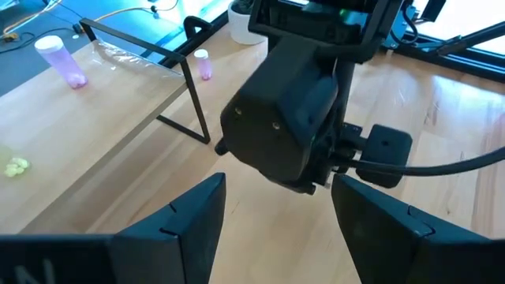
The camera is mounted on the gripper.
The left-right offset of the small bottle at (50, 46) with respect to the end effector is 25 centimeters to the left.
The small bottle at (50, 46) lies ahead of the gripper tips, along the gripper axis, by 22 centimeters.
